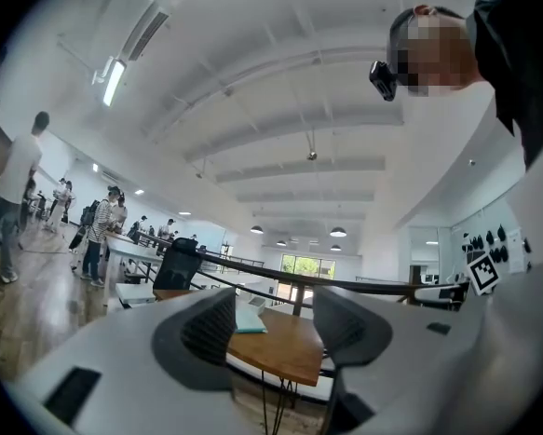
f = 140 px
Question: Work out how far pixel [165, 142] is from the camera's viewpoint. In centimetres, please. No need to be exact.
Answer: About 305cm from the camera.

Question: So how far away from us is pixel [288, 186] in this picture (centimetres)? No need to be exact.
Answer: It's roughly 471cm from the lens.

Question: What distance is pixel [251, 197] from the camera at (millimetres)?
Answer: Estimated at 5620mm.

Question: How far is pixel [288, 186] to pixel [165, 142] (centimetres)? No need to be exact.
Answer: Estimated: 401cm.

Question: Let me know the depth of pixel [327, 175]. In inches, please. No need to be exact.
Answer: 147in or so.

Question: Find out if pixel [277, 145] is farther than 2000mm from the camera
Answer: Yes.

